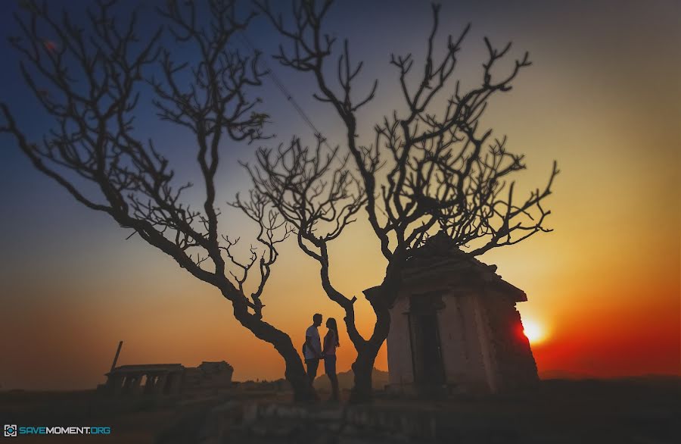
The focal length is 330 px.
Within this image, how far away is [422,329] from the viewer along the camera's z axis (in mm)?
12359

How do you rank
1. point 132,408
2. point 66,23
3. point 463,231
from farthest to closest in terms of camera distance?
1. point 132,408
2. point 463,231
3. point 66,23

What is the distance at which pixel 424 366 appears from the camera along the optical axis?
11.8 metres

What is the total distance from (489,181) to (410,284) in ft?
15.4

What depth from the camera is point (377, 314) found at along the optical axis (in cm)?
813

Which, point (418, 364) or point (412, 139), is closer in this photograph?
point (412, 139)

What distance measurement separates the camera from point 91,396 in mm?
18062

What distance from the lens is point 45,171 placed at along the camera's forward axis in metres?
7.13

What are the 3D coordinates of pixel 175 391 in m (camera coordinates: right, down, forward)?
(-8.56, 8.80, 17.00)

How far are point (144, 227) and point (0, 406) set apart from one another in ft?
42.6

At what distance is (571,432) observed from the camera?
492cm

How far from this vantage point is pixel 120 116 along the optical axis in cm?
814

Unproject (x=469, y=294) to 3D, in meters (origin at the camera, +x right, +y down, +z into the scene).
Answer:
(4.51, 2.53, 11.43)

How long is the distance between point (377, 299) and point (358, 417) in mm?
3097

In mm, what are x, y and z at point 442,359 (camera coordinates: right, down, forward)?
(3497, 4719, 11227)

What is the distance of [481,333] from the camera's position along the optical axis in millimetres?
10945

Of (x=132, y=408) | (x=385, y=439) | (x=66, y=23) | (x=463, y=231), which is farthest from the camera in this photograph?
(x=132, y=408)

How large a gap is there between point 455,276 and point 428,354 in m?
3.18

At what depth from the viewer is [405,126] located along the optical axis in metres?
7.48

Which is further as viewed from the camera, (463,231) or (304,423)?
(463,231)

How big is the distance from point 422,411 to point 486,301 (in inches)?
293

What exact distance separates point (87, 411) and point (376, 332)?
10165 mm
